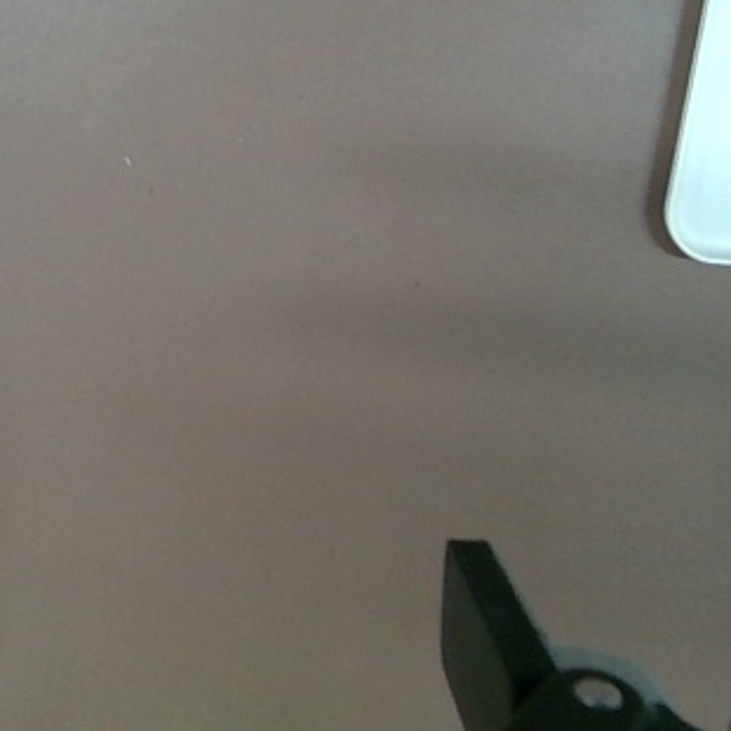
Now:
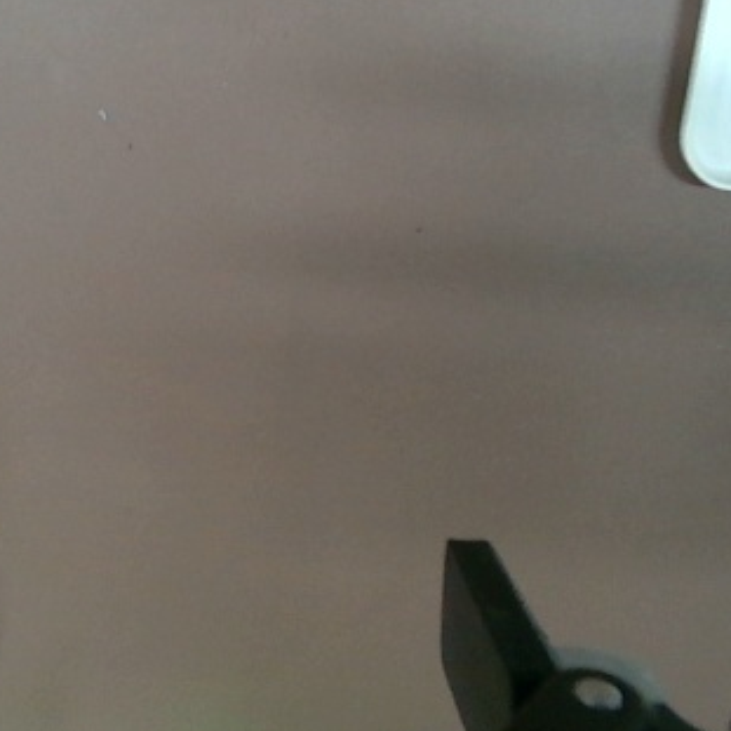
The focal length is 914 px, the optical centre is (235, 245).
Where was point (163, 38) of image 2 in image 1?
[187, 94]
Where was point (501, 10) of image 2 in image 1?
[500, 85]
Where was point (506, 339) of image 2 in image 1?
[495, 394]
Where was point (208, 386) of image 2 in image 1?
[209, 422]
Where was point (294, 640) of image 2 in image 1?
[279, 679]
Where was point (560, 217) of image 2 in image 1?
[550, 280]
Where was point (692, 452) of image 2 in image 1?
[672, 515]
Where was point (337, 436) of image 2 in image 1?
[330, 478]
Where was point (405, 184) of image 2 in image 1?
[405, 241]
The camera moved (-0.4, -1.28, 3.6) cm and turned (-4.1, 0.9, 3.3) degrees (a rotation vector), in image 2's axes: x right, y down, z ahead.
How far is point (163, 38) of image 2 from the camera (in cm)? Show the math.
Match in image 1: (187, 94)
Lens distortion: small
With the camera's turn undone = (187, 94) rotated by (4.1, -0.9, -3.3) degrees = (161, 29)
Shift in y = 29 - 38 = -9 px, too small to triangulate
Estimated depth ≈ 49.8 cm
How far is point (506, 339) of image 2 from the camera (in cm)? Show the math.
Match in image 1: (495, 394)
Lens distortion: small
With the camera's turn undone = (495, 394) rotated by (4.1, -0.9, -3.3) degrees = (484, 313)
Shift in y = 313 - 339 = -26 px
Pixels from centre = 313 - 245 = 68 px
Depth = (focal length × move down - pixels from centre × move ahead) / shift = (914 × (-1.28) - 68 × 3.6) / (-26) = (-1169.92 - 244.8) / (-26) = -1414.72 / (-26) = 54.4 cm
